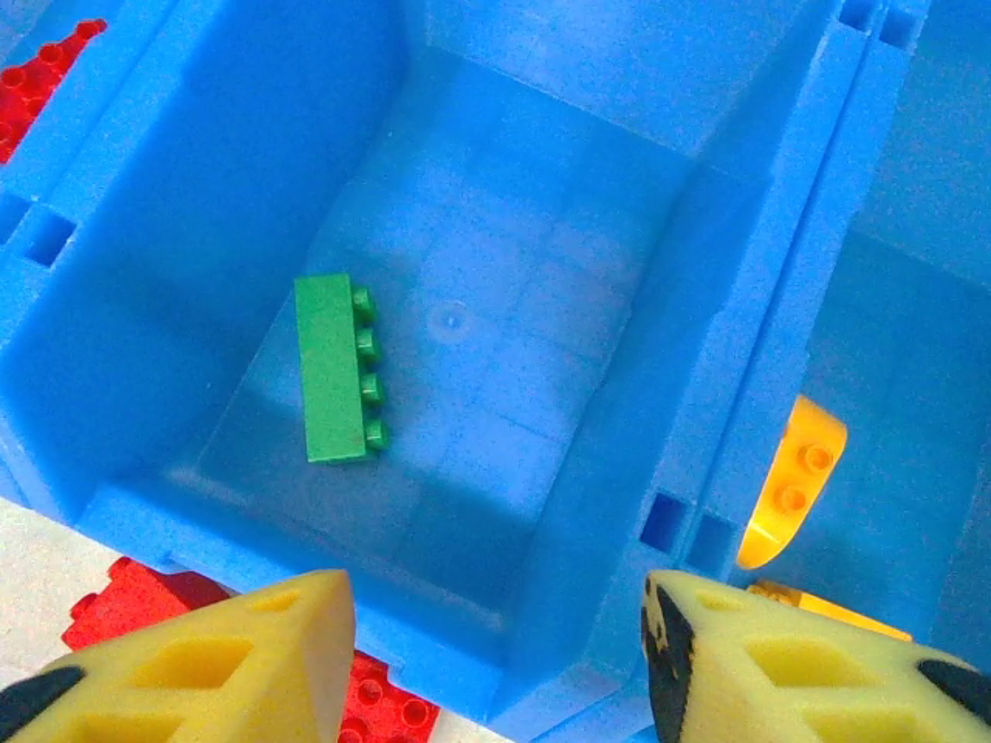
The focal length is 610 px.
When handing tools across in bottom-to-top image order, which of the yellow lego at (813, 440) or the green lego at (335, 310) passes over first?
1. the green lego 2. the yellow lego
2. the yellow lego
Would a gripper entering from the left border of the photo reach the yellow lego at (813, 440) sooner than one entering from the right border?
1. yes 2. no
2. no
Which of the green lego at (335, 310) or the yellow lego at (813, 440) could be slid right, as the camera sees it, without getting any closer to the other?
1. the yellow lego 2. the green lego
1. the yellow lego
